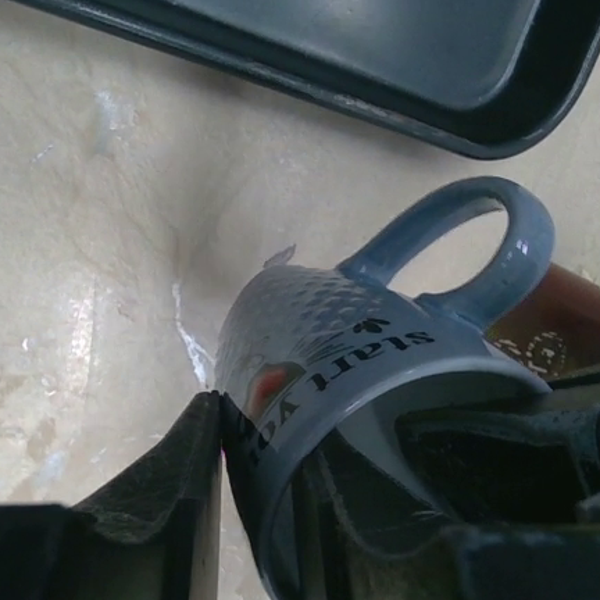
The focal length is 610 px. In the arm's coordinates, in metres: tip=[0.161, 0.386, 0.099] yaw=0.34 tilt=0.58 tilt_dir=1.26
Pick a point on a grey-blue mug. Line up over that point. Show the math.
Grey-blue mug: pixel (332, 336)
Where the gripper would land: (171, 322)
Error right in the picture ≈ 0.007 m
Error up in the picture ≈ 0.032 m, after correcting for the viewing angle (in raw pixels, the point is below the landing spot)
Picture right, in the arm's axes = (cos(yaw), sin(yaw)) = (cos(0.34), sin(0.34)) = (0.943, 0.333)
Picture up, in the arm's axes = (-sin(yaw), cos(yaw)) = (-0.333, 0.943)
Move = error right × picture right + error up × picture up = 0.007 × (0.943, 0.333) + 0.032 × (-0.333, 0.943) = (-0.004, 0.033) m
New position = tip + move = (0.161, 0.386) + (-0.004, 0.033) = (0.157, 0.419) m
Length of the move = √((-0.004)² + 0.033²) = 0.033 m
Lined up to begin with (within 0.02 m)? 0.033 ≥ 0.02, so no
